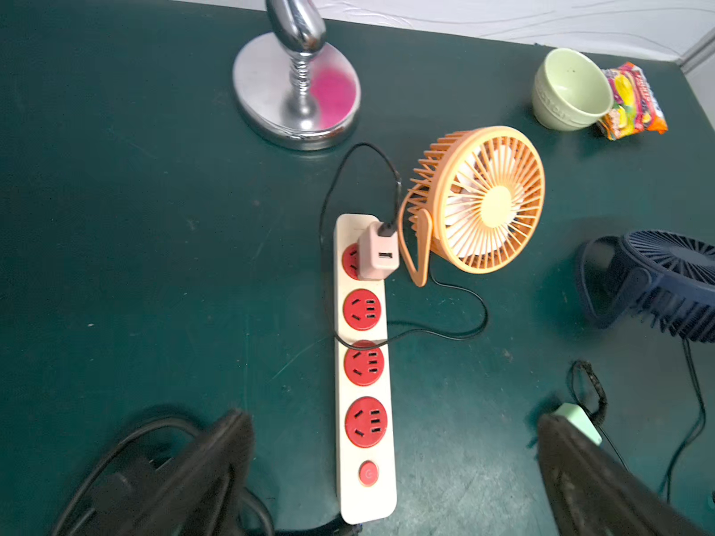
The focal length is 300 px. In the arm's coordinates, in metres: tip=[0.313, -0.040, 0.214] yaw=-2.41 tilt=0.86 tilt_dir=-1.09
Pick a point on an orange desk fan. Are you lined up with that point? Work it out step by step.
Orange desk fan: pixel (486, 199)
Spot straight below the gripper: (339, 398)
Gap right in the picture ≈ 0.116 m
Gap up in the picture ≈ 0.156 m
Picture right, in the arm's axes = (cos(yaw), sin(yaw)) = (cos(-2.41), sin(-2.41)) = (-0.744, -0.668)
Picture up, in the arm's axes = (-sin(yaw), cos(yaw)) = (0.668, -0.744)
Move = gap right * picture right + gap up * picture up = 0.116 * (-0.744, -0.668) + 0.156 * (0.668, -0.744) = (0.018, -0.194) m
Goal = tip + move = (0.313, -0.040) + (0.018, -0.194) = (0.331, -0.234) m
Distance to move = sqrt(0.018^2 + (-0.194)^2) = 0.195 m
Lined up (within 0.02 m)? 0.195 >= 0.02, so no
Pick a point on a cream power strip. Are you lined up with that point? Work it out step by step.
Cream power strip: pixel (365, 496)
Spot straight below the gripper: (339, 398)
Gap right in the picture ≈ 0.023 m
Gap up in the picture ≈ -0.067 m
Picture right, in the arm's axes = (cos(yaw), sin(yaw)) = (cos(-2.41), sin(-2.41)) = (-0.744, -0.668)
Picture up, in the arm's axes = (-sin(yaw), cos(yaw)) = (0.668, -0.744)
Move = gap right * picture right + gap up * picture up = 0.023 * (-0.744, -0.668) + (-0.067) * (0.668, -0.744) = (-0.062, 0.034) m
Goal = tip + move = (0.313, -0.040) + (-0.062, 0.034) = (0.251, -0.006) m
Distance to move = sqrt((-0.062)^2 + 0.034^2) = 0.071 m
Lined up (within 0.02 m)? 0.071 >= 0.02, so no
